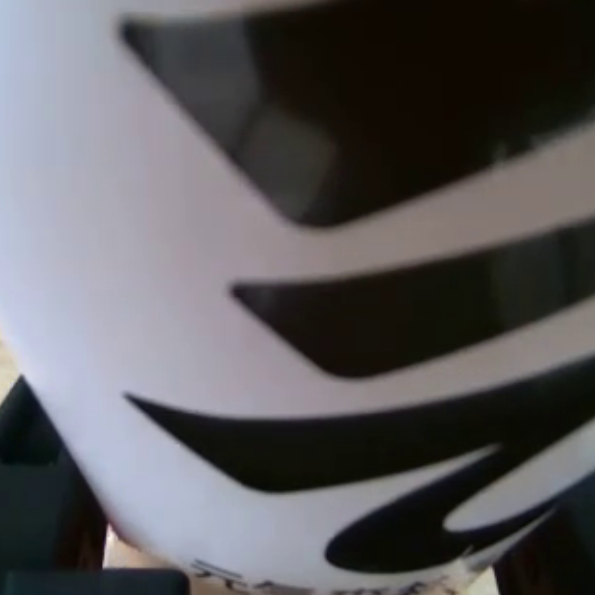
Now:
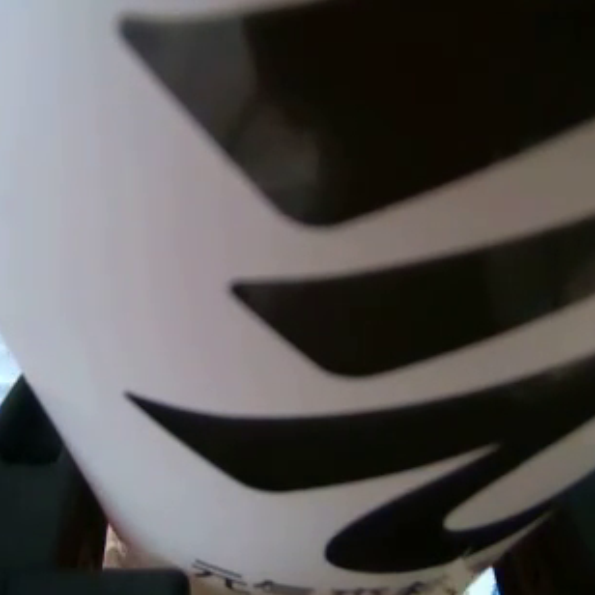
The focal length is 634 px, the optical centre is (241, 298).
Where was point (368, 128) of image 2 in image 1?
on the gripper
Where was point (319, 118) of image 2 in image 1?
on the gripper
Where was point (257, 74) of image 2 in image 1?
on the gripper
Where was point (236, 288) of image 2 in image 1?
on the gripper
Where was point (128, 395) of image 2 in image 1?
on the gripper
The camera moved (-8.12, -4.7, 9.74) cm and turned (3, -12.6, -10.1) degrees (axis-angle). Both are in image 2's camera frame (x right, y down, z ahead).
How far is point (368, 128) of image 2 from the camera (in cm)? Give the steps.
Same point in image 1: it moves with the camera, so can't triangulate
Depth ~ 3.6 cm
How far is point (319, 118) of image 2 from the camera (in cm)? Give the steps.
Same point in image 1: it moves with the camera, so can't triangulate
Depth ~ 3.6 cm
